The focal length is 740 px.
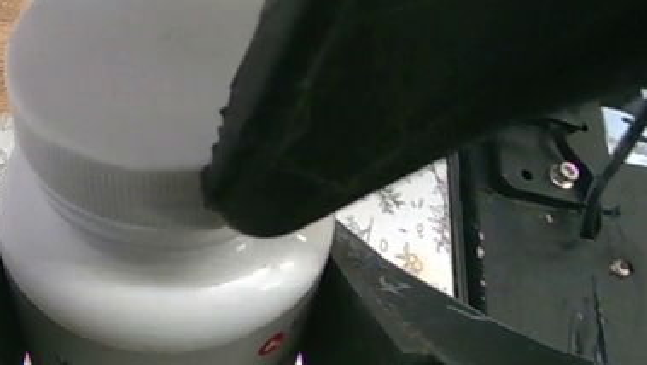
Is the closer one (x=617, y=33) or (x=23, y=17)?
(x=617, y=33)

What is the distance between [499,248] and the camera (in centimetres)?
39.3

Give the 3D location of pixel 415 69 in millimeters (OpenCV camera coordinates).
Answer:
(7, -9, 62)

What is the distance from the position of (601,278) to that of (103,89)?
367 mm

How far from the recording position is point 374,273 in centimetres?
10.9

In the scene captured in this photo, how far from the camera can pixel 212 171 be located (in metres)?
0.08

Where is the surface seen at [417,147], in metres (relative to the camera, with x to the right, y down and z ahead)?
(0.008, -0.003, 0.071)

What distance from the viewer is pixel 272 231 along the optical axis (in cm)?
7.7

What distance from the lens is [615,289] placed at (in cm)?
40.6

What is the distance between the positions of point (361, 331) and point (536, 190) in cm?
32.7

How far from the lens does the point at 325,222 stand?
0.11 meters

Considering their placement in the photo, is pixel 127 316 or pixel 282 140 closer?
pixel 282 140

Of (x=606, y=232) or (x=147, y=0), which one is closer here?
(x=147, y=0)

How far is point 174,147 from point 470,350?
0.04m

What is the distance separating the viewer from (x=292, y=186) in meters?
0.07

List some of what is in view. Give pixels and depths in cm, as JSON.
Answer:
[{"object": "white pill bottle", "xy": [156, 299], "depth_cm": 9.1}]

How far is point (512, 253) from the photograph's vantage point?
0.40 meters
